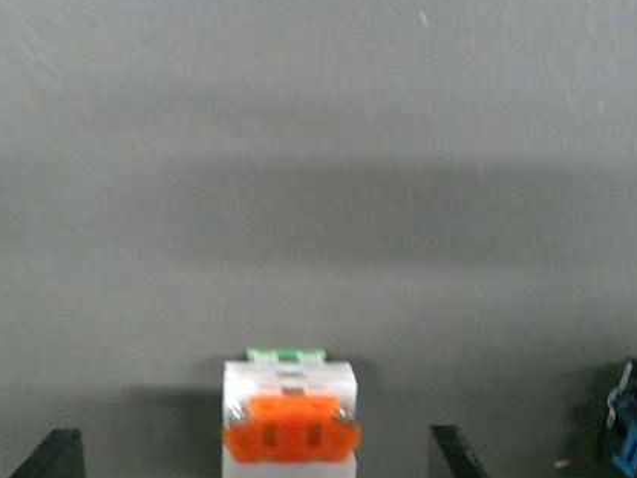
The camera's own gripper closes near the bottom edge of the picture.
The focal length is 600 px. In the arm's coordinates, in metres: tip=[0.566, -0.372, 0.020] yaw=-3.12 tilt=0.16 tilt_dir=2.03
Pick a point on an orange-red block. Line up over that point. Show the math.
Orange-red block: at (288, 458)
Going straight down, the gripper lands at: (258, 467)
Offset right in the picture ≈ 0.008 m
Offset up in the picture ≈ 0.007 m
Picture right, in the arm's axes = (cos(yaw), sin(yaw)) = (cos(-3.12), sin(-3.12)) = (-1.000, -0.022)
Picture up, in the arm's axes = (-sin(yaw), cos(yaw)) = (0.022, -1.000)
Move = offset right × picture right + offset up × picture up = 0.008 × (-1.000, -0.022) + 0.007 × (0.022, -1.000) = (-0.008, -0.007) m
Goal = tip + move = (0.566, -0.372) + (-0.008, -0.007) = (0.558, -0.379) m
Distance to move = √((-0.008)² + (-0.007)²) = 0.011 m
Lined up to begin with (within 0.02 m)? 0.011 < 0.02, so yes
